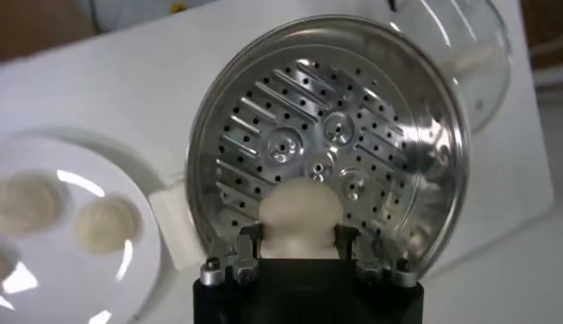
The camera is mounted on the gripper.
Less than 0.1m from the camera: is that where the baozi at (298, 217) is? no
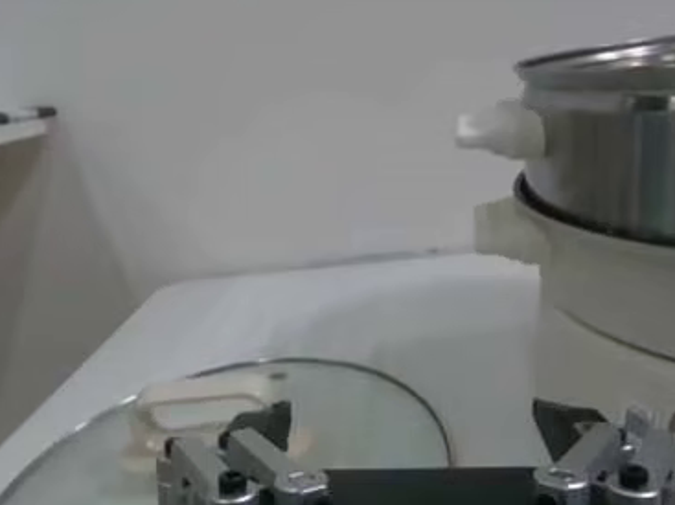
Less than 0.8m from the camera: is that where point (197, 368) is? yes
